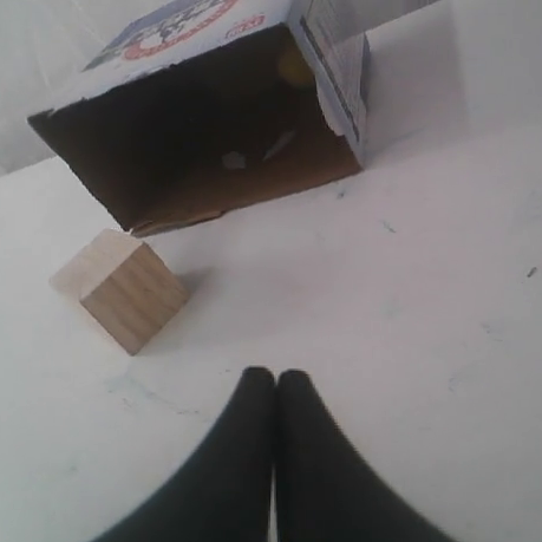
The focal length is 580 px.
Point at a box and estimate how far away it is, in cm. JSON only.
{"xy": [219, 106], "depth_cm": 67.3}
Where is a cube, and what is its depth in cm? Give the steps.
Pixel: (121, 282)
Edges: (84, 249), (161, 327)
Size in pixels = sqrt((161 - 84)^2 + (327 - 249)^2) = 110 px
Actual size: about 8.1 cm
Depth = focal length * actual size / size in pixels = 580 * 8.1 / 110 = 42.7 cm
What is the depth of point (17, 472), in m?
0.376
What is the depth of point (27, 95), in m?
0.896
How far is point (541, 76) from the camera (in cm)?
44.4
